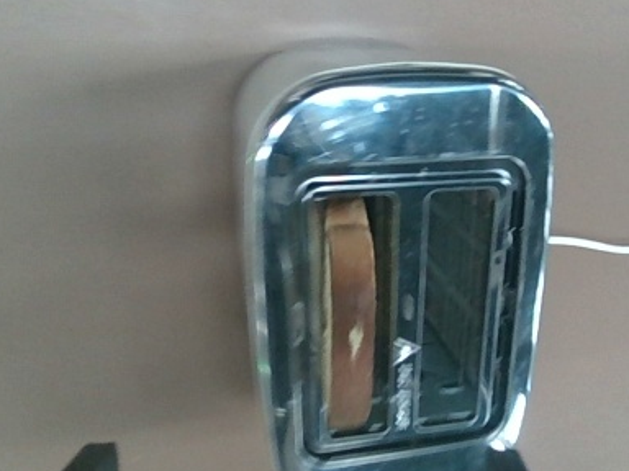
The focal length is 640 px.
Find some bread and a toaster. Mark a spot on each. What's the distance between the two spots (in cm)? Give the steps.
Bread: pixel (348, 314), depth ≈ 31.2 cm
Toaster: pixel (389, 470), depth ≈ 36.4 cm
Offset across the image ≈ 9.9 cm
Depth offset = 36.4 - 31.2 = 5.2 cm
Distance = √(offset across the image² + depth offset²) = √(9.9² + 5.2²) = 11.2 cm
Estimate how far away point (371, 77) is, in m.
0.29
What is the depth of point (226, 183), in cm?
47.3
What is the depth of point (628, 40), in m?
0.50
